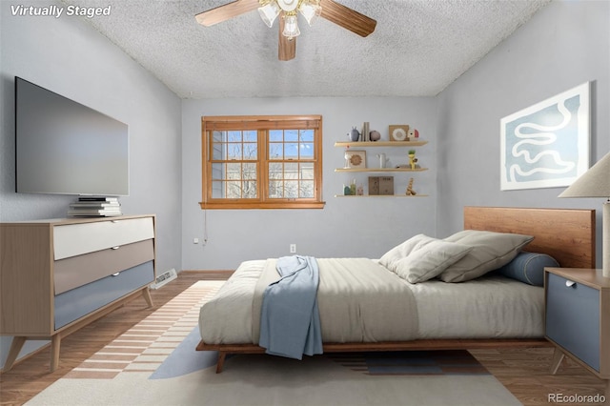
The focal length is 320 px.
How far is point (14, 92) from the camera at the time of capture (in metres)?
2.01

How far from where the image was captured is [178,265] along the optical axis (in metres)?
4.66

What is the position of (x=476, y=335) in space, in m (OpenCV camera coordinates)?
(1.01, 0.78, 1.88)

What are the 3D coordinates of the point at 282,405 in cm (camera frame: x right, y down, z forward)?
(-11, 102, 160)

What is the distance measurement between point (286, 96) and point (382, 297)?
356cm

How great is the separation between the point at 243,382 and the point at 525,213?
247 centimetres

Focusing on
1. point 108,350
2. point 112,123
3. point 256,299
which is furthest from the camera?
point 112,123

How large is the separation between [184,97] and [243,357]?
12.9 ft

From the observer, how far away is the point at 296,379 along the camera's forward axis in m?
1.81

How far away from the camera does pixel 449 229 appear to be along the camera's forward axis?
4.26 metres

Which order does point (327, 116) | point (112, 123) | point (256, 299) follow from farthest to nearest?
1. point (327, 116)
2. point (112, 123)
3. point (256, 299)

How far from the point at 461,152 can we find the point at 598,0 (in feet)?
6.52

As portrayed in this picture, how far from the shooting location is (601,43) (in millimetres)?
2037

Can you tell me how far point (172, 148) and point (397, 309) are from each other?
12.4 feet

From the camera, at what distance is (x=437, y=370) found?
1.92 metres

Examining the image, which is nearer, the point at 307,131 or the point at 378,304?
the point at 378,304

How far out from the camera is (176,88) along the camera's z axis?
14.3 feet

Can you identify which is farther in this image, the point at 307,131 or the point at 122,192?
the point at 307,131

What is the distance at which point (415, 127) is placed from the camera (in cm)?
466

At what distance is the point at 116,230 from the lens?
2477 mm

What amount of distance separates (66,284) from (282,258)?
5.18 feet

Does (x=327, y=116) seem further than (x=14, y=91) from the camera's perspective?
Yes

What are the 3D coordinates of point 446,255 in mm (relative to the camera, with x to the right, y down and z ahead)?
(934, 349, 2105)
